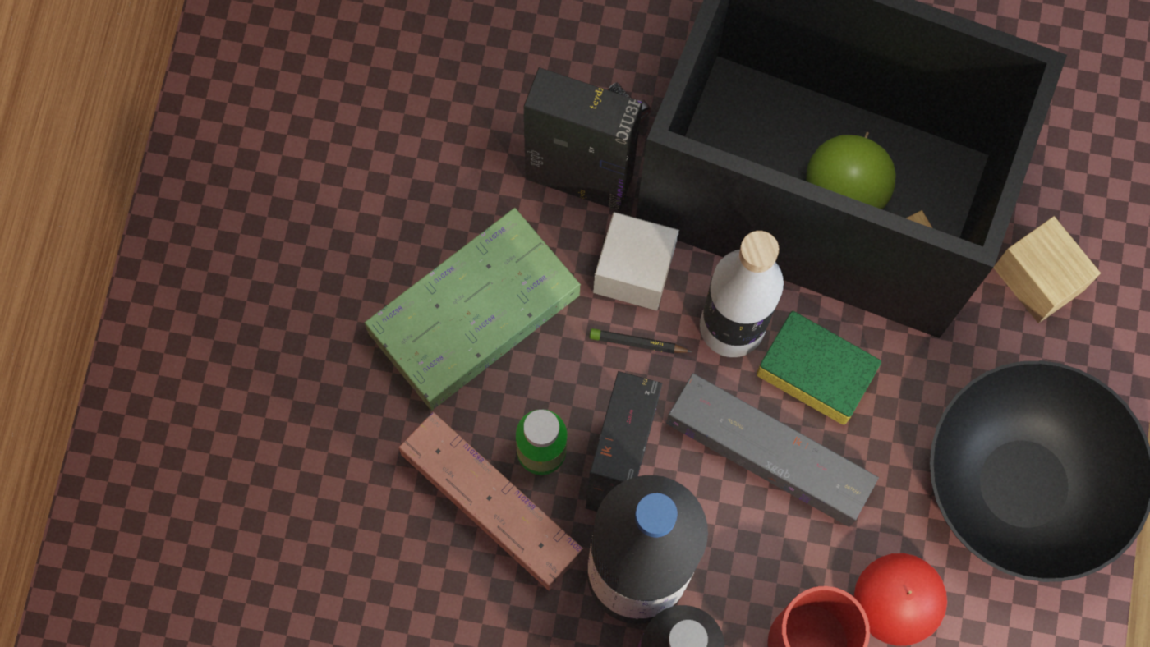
Operator: Does the box at pixel (580,138) fall at a range of less than 9 feet from the camera? Reply YES or NO.
Robot: YES
Operator: Could you work out the distance between pixel (788,231) and pixel (1039,312), in feet? Roughly is fine.
Robot: 1
Operator: What's the range from the camera to the bottle at pixel (742,296), in feet? Roughly is fine.
Robot: 5
Operator: Could you estimate how far the pencil at pixel (637,341) is from the camera, in feet? Roughly is fine.
Robot: 6
Operator: Which object has the greater depth, pixel (56,53) or pixel (934,130)?
Robot: pixel (934,130)
Operator: Checking: how far is pixel (870,644) from my camera right now, in feet? Roughly is fine.
Robot: 5
